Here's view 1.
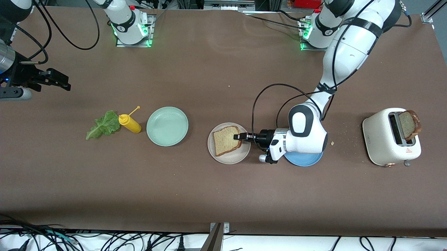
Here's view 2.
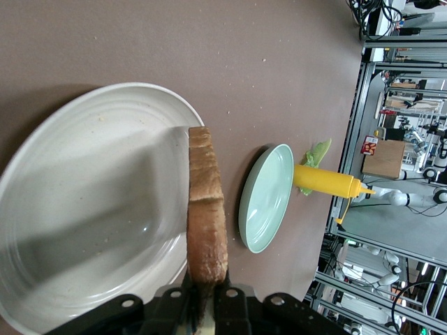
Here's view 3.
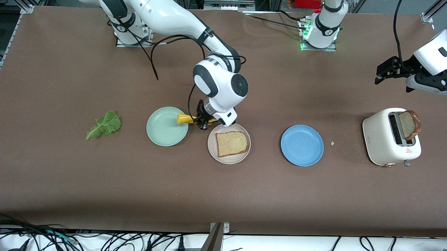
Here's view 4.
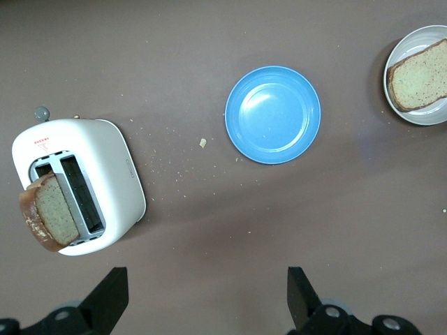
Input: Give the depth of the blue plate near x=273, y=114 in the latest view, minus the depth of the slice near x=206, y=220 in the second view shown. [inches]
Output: 17.6 inches
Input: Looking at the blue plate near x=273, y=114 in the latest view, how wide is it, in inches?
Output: 7.9 inches
